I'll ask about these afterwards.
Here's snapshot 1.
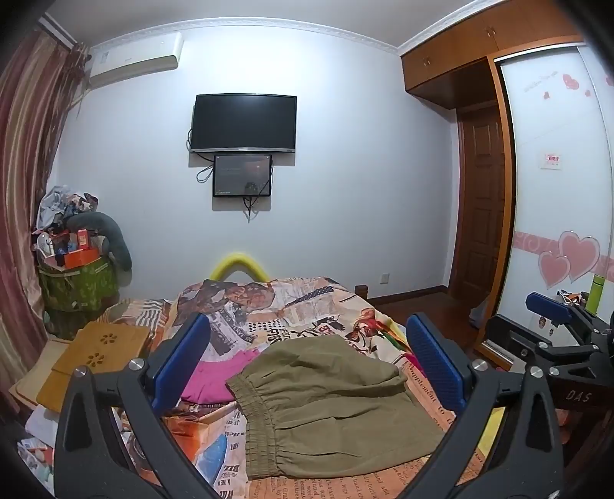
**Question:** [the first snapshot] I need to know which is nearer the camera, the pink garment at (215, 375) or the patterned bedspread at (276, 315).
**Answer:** Should be the pink garment.

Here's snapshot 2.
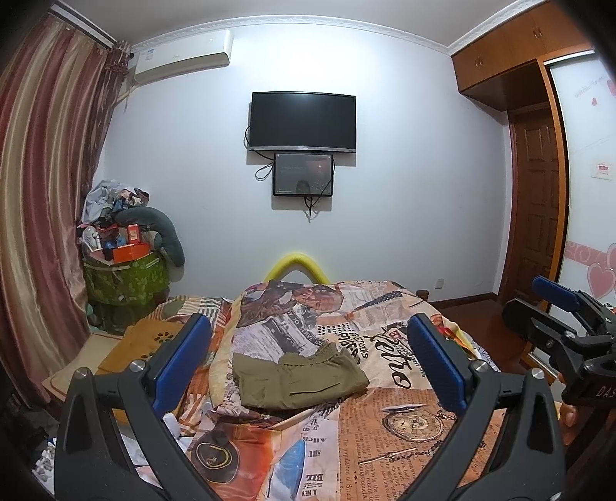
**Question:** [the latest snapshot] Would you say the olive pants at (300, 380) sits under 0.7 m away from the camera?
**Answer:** yes

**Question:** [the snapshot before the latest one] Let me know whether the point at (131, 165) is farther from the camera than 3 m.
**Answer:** no

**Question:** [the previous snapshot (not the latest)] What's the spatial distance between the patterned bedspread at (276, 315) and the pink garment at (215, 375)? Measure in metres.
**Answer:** They're about 0.36 m apart.

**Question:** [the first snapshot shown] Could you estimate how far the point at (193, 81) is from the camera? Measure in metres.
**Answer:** The camera is 1.28 m from the point at (193, 81).

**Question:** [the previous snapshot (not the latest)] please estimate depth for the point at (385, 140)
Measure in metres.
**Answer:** 1.81 m from the camera.

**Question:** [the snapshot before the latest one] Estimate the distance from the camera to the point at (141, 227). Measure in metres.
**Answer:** It's roughly 1.41 m from the lens.

